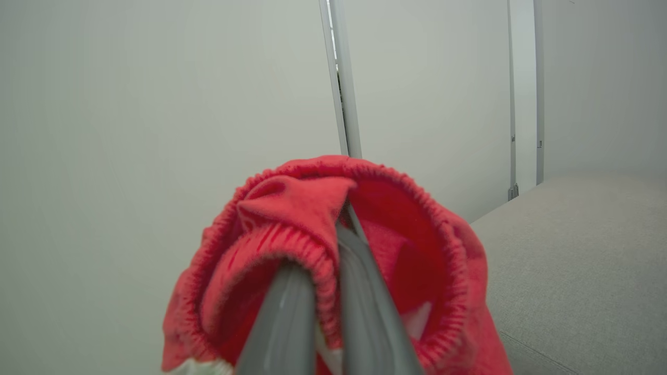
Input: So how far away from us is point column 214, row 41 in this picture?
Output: 21.5 inches
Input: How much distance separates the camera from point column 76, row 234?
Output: 17.7 inches
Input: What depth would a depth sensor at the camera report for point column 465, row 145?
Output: 44.8 inches
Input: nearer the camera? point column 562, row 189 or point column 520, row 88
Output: point column 562, row 189
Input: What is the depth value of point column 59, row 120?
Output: 16.6 inches
